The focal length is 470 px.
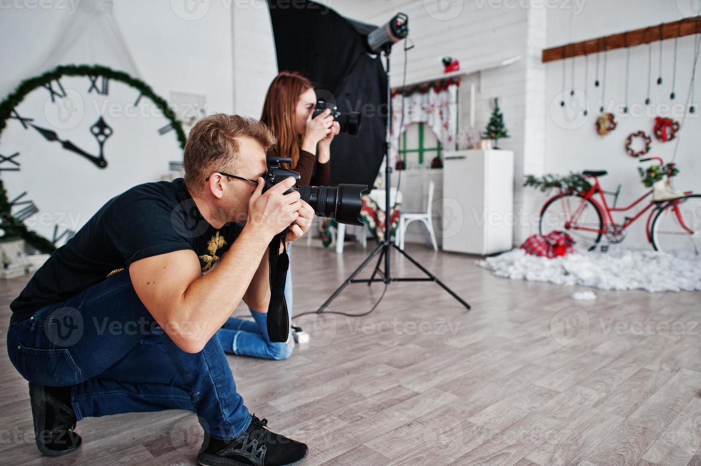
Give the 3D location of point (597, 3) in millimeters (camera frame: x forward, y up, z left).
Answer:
(3990, 1967, -2111)

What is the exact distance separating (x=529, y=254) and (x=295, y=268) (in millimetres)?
1879

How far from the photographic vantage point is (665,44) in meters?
3.63

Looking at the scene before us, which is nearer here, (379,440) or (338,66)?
(379,440)

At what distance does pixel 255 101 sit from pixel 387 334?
3.70 metres

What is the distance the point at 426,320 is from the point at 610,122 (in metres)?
2.91

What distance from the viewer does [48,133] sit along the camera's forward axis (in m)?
3.61

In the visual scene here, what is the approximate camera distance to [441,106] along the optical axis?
5.04 metres

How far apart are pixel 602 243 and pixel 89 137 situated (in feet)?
14.3

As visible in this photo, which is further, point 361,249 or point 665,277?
point 361,249

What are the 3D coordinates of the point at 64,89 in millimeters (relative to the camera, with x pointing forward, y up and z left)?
(3668, 1131, 2243)

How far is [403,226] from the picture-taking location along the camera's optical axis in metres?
4.44

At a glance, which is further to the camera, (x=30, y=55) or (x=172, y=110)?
(x=172, y=110)

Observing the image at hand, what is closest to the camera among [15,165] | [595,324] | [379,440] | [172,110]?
[379,440]

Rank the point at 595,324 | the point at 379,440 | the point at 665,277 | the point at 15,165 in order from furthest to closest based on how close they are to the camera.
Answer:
1. the point at 15,165
2. the point at 665,277
3. the point at 595,324
4. the point at 379,440

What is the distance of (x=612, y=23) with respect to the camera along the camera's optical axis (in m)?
3.91

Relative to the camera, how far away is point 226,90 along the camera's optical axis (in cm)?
466

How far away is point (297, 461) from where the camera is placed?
1018mm

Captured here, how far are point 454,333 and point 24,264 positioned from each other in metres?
3.18

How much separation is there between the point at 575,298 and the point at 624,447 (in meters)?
1.63

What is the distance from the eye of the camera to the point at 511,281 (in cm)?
313

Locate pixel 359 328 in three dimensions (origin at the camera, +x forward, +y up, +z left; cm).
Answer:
(207, -42, -4)

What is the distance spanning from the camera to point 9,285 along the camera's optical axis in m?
3.01
